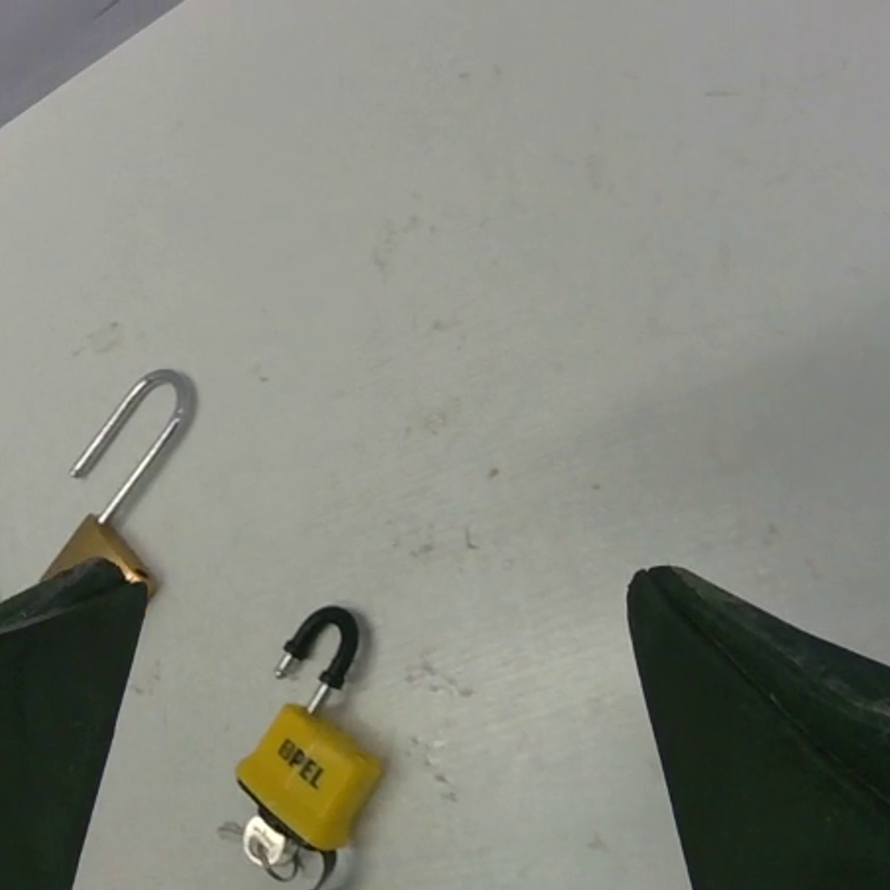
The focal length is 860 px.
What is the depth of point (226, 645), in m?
0.386
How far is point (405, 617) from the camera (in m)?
0.348
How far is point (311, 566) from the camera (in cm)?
37.6
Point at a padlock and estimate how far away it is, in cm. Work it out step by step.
Position in the image: (307, 775)
Edges: (270, 727), (381, 770)
Size in the image = √((381 − 270)² + (770 − 727)²) = 119 px
Physical size ≈ 4.6 cm
Depth = focal length × physical size / size in the image = 860 × 4.6 / 119 = 33.2 cm
